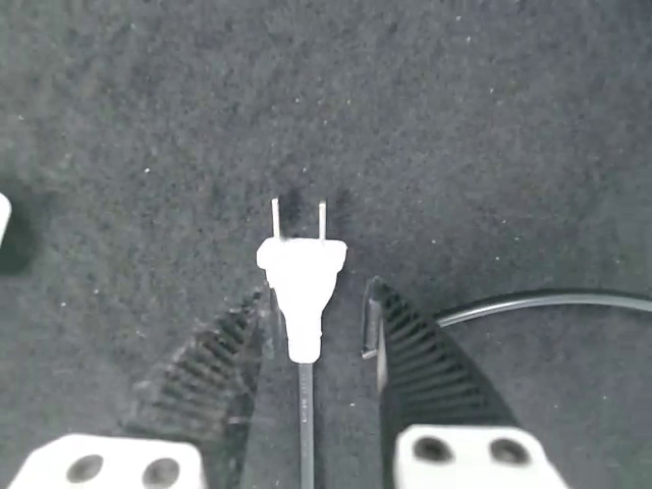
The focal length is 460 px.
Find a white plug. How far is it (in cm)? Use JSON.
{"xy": [302, 267], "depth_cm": 12.1}
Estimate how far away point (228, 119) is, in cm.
12.4
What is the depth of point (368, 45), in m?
0.119
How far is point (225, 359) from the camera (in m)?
0.099
